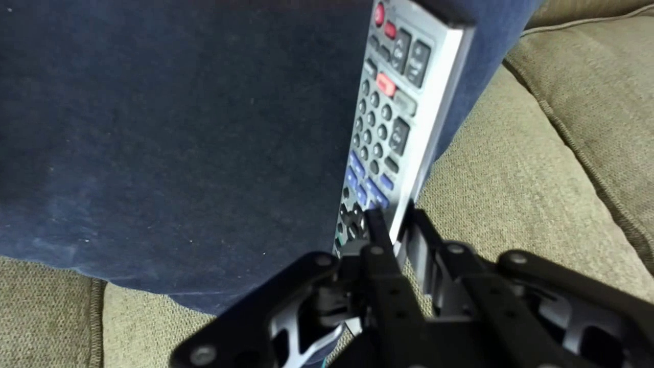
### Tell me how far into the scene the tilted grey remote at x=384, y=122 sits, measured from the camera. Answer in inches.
Approx. 5.9 inches.

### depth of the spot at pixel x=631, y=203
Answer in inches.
Approx. 17.1 inches.

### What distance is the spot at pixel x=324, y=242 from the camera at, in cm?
Approx. 23.0 centimetres.

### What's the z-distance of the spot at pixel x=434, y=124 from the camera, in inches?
Approx. 5.1 inches.

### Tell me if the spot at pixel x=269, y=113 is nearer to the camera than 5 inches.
No.

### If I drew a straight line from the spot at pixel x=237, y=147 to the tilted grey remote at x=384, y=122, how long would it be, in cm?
Approx. 8.1 centimetres.

